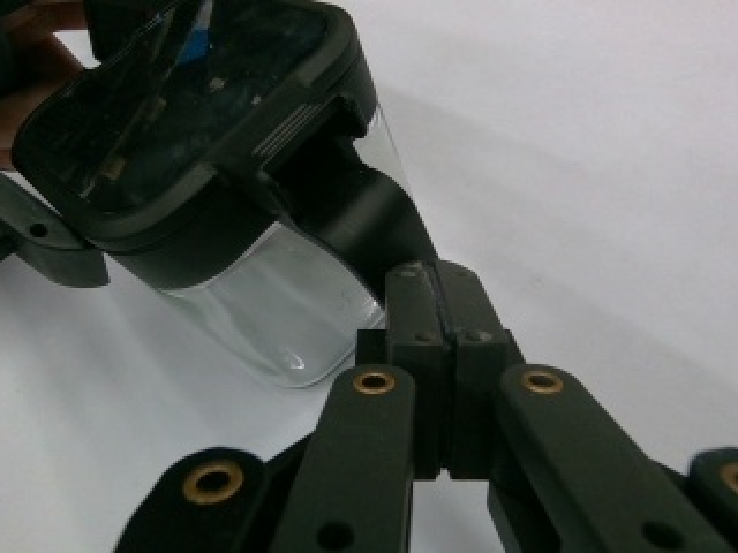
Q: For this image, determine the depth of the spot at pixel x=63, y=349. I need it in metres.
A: 0.209 m
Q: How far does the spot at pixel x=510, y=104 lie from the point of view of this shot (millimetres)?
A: 208 mm
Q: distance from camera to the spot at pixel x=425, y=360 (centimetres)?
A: 7.7 cm
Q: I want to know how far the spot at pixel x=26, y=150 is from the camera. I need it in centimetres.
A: 12.6 cm
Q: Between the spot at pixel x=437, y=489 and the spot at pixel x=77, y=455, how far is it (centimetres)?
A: 12.8 cm
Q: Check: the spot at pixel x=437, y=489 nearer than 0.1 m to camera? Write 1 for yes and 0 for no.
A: 0
